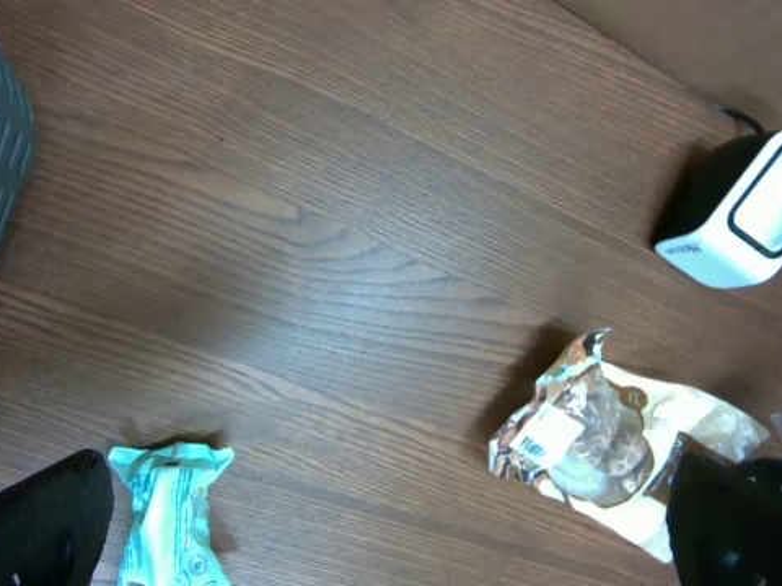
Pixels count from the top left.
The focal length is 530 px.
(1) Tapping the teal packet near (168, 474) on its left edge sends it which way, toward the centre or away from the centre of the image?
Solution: toward the centre
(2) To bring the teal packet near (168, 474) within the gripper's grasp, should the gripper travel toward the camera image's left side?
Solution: yes
